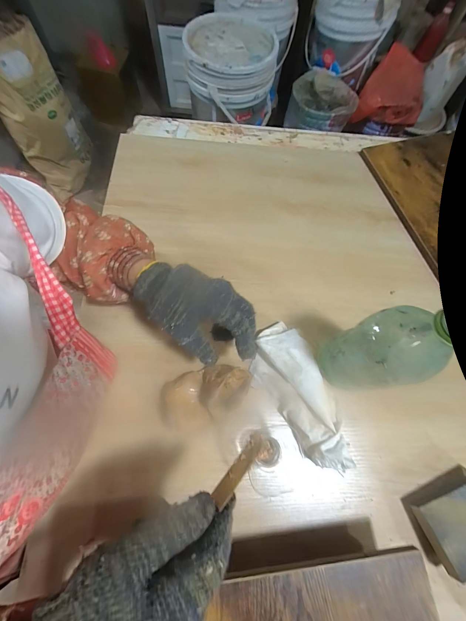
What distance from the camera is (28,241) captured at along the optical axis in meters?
0.210

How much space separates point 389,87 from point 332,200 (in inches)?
33.53

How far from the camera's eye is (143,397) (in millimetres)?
340

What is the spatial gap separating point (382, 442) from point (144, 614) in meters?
0.320

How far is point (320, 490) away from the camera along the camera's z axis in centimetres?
31.9

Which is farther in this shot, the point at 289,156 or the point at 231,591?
the point at 289,156

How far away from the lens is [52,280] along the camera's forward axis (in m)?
0.211

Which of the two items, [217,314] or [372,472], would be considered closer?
[217,314]

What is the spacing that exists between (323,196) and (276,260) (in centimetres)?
15.6

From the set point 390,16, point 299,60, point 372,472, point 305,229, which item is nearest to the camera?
point 372,472

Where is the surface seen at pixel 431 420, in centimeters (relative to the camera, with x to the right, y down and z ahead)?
(27.1, 15.0, 35.5)

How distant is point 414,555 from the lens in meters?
0.255

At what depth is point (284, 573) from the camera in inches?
9.56

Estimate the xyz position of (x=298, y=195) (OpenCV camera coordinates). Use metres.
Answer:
(0.116, -0.204, 0.462)

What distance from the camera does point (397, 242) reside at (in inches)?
17.67

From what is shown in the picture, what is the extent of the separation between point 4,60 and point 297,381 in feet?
5.439

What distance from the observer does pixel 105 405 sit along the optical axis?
33.0cm

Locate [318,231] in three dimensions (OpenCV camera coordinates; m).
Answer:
(0.145, -0.134, 0.443)

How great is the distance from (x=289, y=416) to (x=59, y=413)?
0.250 metres

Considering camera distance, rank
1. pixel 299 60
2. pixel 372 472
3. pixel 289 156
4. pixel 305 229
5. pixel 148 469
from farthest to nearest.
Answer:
pixel 299 60 > pixel 289 156 > pixel 305 229 > pixel 372 472 > pixel 148 469

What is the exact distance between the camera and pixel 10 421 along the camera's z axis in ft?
0.581

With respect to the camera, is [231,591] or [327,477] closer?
[231,591]

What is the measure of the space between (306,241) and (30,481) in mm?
440
